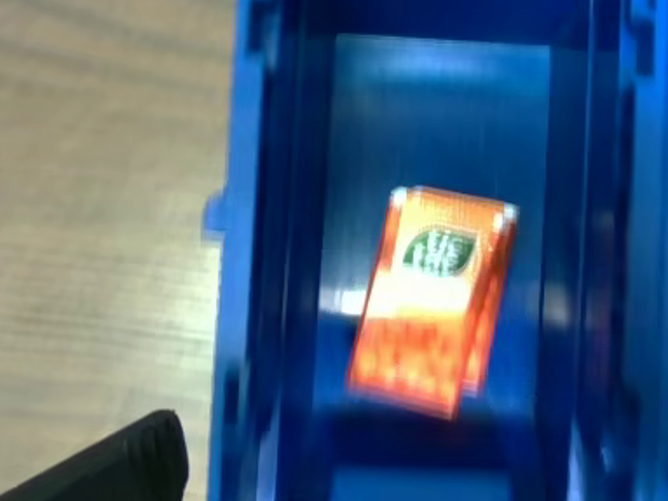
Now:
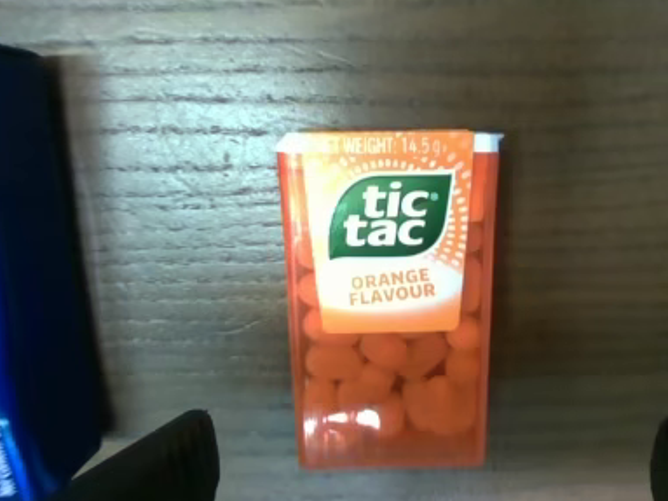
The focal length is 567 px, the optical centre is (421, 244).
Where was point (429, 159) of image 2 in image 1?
moved
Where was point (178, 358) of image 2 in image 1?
out of view
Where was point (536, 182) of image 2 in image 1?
out of view
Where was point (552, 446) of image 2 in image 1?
out of view
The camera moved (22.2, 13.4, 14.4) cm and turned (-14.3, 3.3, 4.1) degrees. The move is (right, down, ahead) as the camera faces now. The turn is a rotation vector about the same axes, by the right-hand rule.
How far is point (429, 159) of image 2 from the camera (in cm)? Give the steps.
In image 1: it moved, so can't triangulate
Depth ~ 9.3 cm
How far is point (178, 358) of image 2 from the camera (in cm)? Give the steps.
In image 1: out of view, so can't triangulate
Depth ~ 11.3 cm
